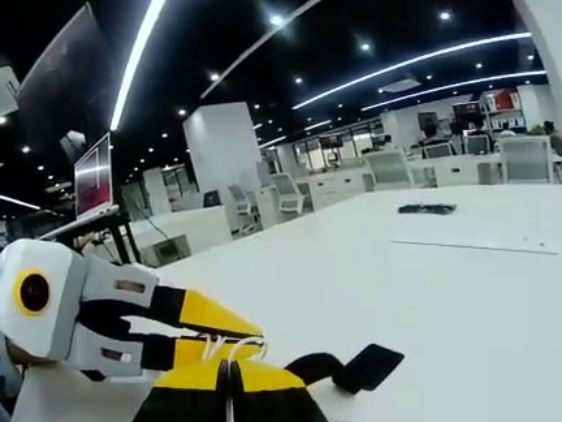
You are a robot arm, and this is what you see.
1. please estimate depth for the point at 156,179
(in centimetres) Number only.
568.2
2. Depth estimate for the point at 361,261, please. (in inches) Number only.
15.8
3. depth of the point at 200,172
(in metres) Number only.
5.460
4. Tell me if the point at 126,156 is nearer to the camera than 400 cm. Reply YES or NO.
NO
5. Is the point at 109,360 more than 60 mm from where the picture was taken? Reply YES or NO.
YES
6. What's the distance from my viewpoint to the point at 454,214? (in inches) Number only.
20.4
